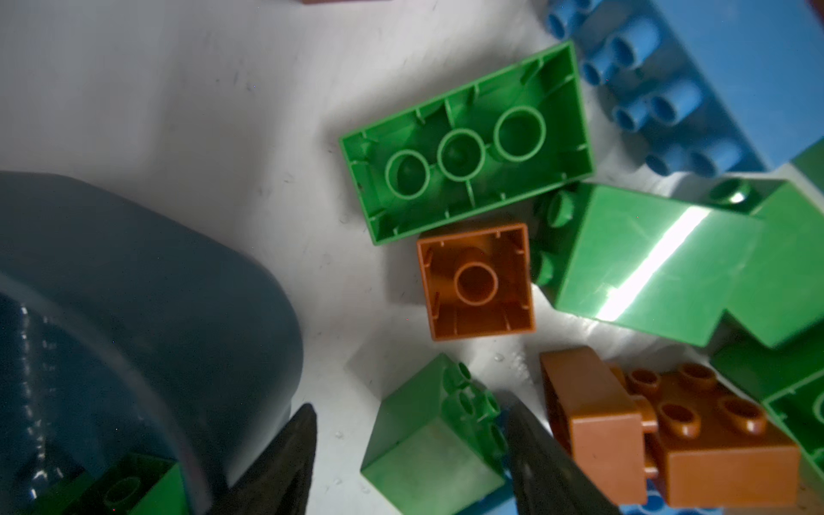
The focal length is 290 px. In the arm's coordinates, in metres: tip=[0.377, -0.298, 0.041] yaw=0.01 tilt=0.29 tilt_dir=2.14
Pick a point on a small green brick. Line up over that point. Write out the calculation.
Small green brick: at (428, 442)
Where the gripper would land: (411, 400)
Error right in the image ≈ 0.007 m
Error up in the image ≈ -0.006 m
Image right, in the arm's axes = (cos(yaw), sin(yaw)) = (cos(0.01), sin(0.01)) = (1.000, 0.010)
Image up, in the arm's axes = (-sin(yaw), cos(yaw)) = (-0.010, 1.000)
Move = error right × image right + error up × image up = 0.007 × (1.000, 0.010) + (-0.006) × (-0.010, 1.000) = (0.007, -0.006) m
New position = tip + move = (0.377, -0.298) + (0.007, -0.006) = (0.384, -0.304) m
Length of the move = √(0.007² + (-0.006)²) = 0.009 m
Lined up before moving (within 0.02 m)? 0.009 < 0.02, so yes
